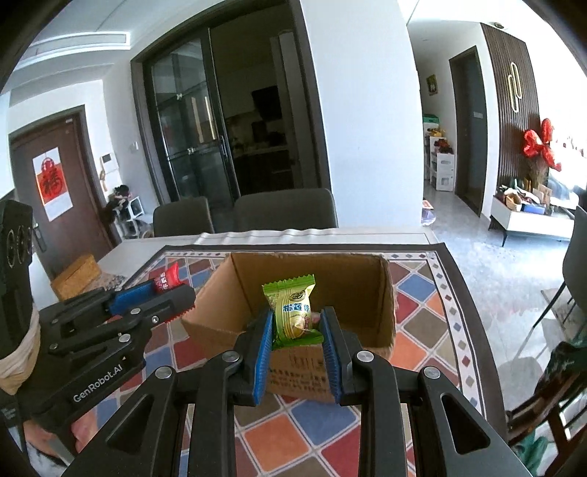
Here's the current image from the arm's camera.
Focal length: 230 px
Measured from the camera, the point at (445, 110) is 96.0 inches away.
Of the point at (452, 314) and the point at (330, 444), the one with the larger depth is the point at (452, 314).
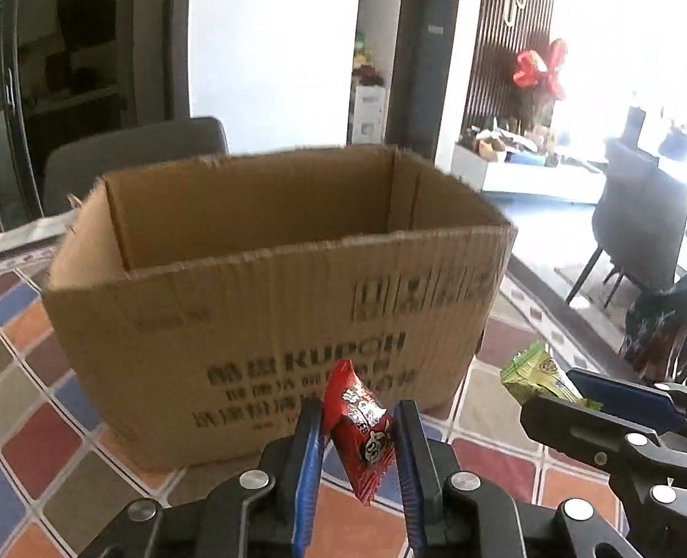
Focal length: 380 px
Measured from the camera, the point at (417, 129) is 123.5 inches away.
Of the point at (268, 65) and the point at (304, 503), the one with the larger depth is the point at (268, 65).
